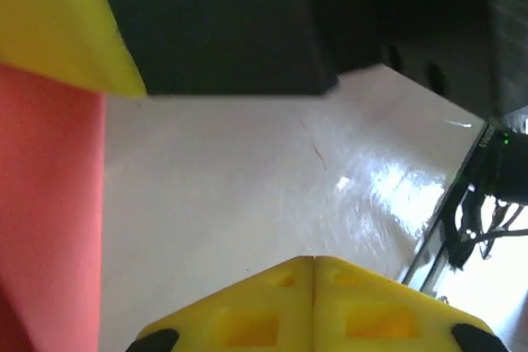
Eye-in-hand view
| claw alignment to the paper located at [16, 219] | 3 inches to the left, 0 inches up |
